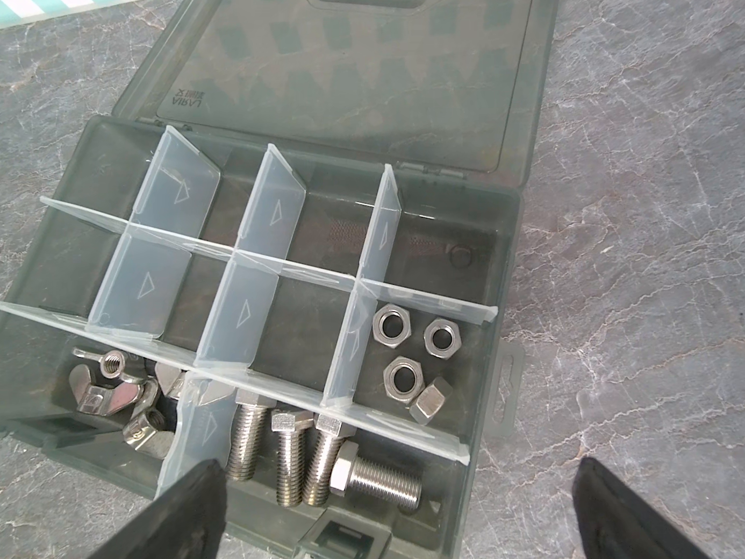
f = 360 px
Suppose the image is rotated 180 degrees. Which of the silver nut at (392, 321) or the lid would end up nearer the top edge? The silver nut.
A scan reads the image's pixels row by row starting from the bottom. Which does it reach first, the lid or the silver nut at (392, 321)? The silver nut.
